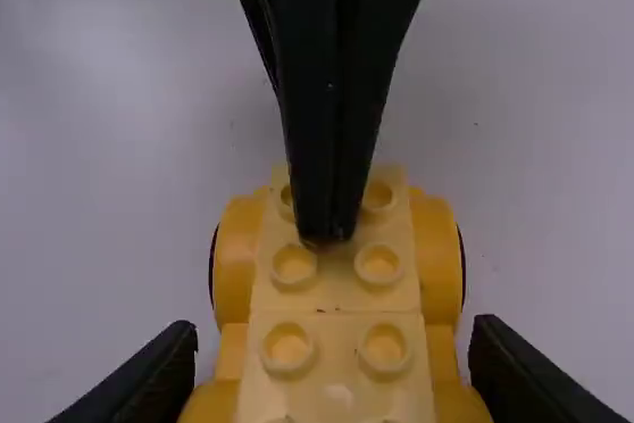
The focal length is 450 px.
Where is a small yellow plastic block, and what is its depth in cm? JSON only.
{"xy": [333, 381], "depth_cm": 7.4}
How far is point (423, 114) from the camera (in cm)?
18.1
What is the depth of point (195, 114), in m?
0.183
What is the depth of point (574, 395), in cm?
6.1
